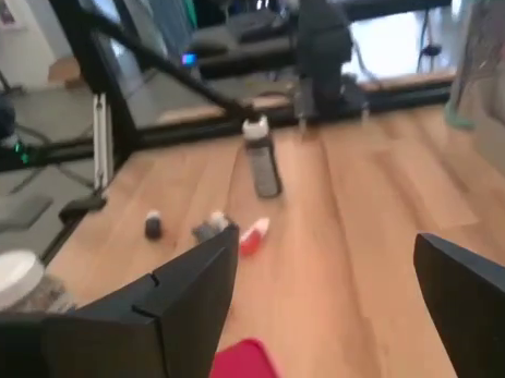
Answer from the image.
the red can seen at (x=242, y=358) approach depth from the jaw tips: 10.6 centimeters
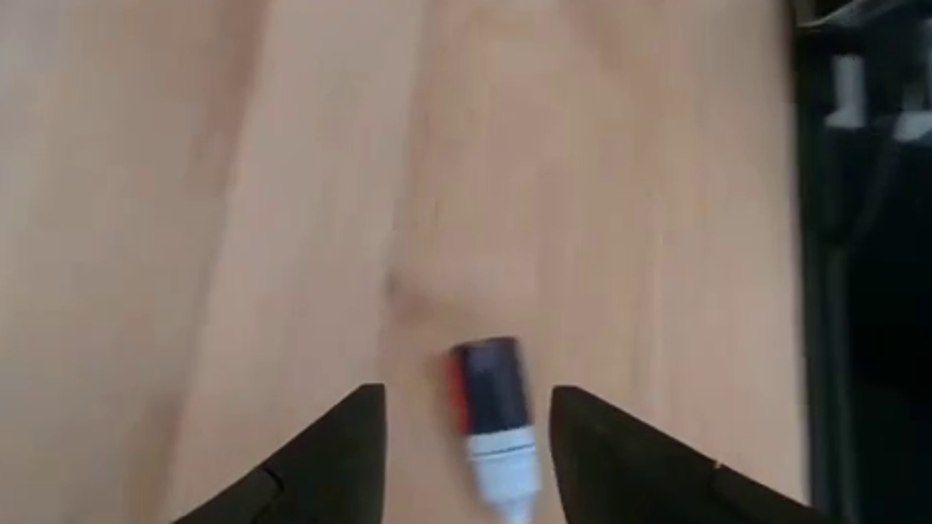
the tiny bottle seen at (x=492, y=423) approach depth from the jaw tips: 5.0 centimeters
